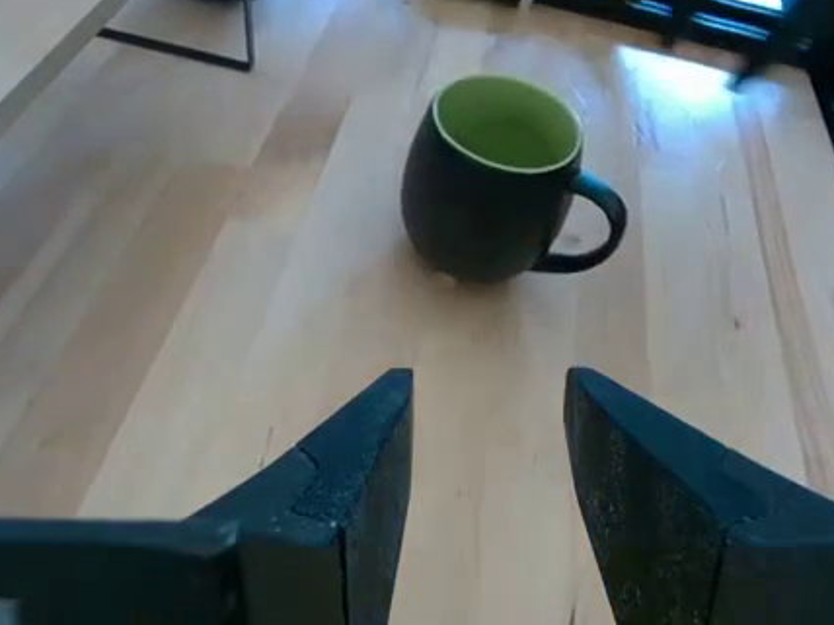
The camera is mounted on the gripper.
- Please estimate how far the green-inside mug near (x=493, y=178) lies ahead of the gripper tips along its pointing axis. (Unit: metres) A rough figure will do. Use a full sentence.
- The forward offset of the green-inside mug near (x=493, y=178) from the gripper's fingertips along the tool axis is 0.22m.
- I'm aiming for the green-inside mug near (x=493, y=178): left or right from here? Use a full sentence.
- To reach the green-inside mug near (x=493, y=178), the hand has to go right.
